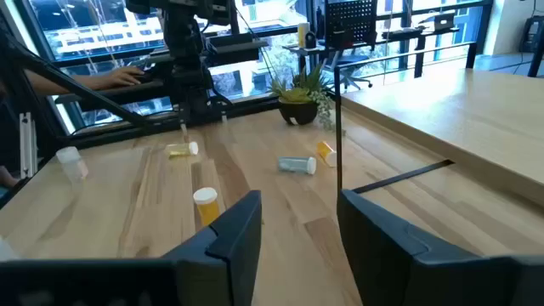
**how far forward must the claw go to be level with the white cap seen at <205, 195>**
18.7 centimeters.

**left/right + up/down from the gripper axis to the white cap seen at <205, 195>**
Left by 9.5 centimeters and down by 10.3 centimeters.

